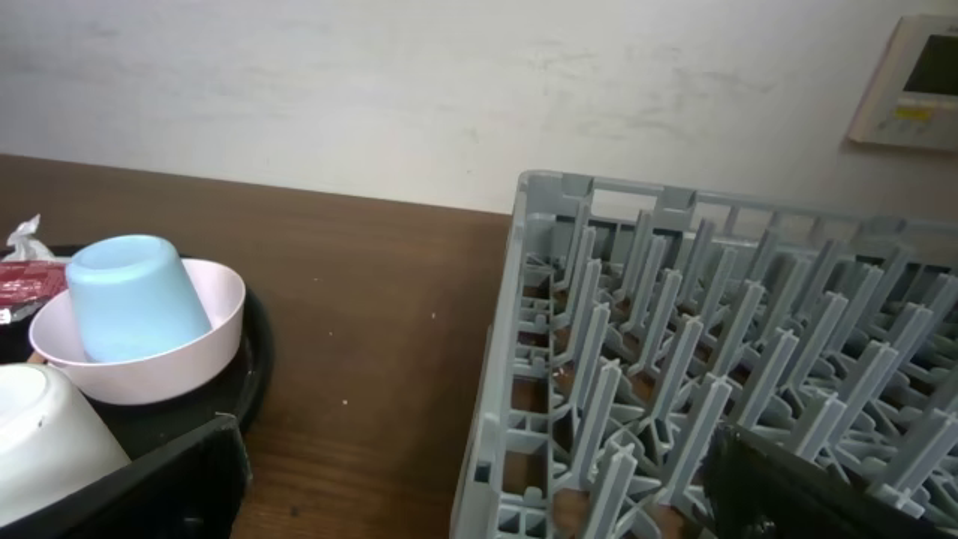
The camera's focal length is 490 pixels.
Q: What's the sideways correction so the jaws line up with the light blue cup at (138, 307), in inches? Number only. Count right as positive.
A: -7.8
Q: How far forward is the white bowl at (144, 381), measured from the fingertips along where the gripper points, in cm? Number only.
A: 15.3
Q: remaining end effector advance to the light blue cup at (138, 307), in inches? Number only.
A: 6.8
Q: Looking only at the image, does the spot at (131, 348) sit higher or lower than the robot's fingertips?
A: Higher.
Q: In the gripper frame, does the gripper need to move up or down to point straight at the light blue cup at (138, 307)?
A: down
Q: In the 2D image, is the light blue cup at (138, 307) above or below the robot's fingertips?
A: Above.
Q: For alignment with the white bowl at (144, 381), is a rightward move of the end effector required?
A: No.
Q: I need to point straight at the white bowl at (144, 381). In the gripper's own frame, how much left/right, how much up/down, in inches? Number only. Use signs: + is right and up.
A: [-7.6, -4.1]
